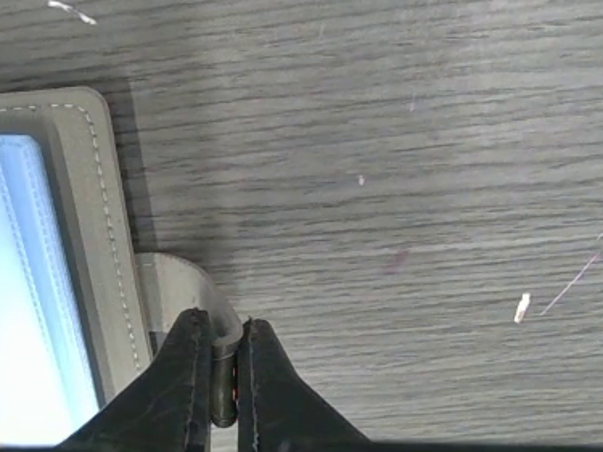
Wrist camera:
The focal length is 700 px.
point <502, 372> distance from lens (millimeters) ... 185
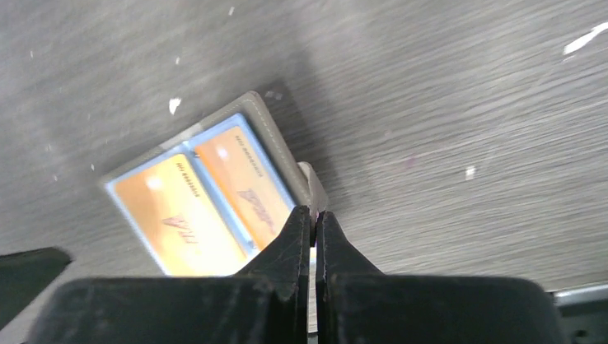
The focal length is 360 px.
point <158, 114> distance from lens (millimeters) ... 233
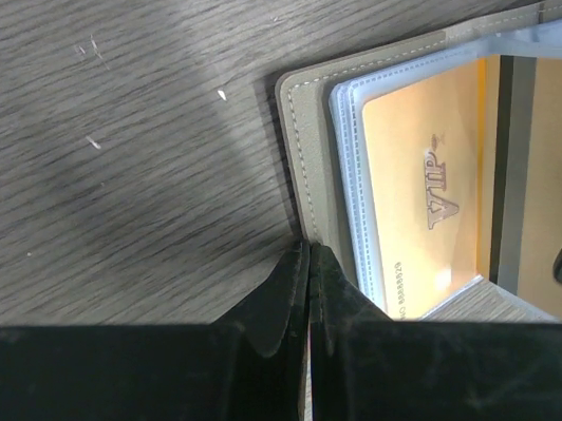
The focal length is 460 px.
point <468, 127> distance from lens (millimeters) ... 149
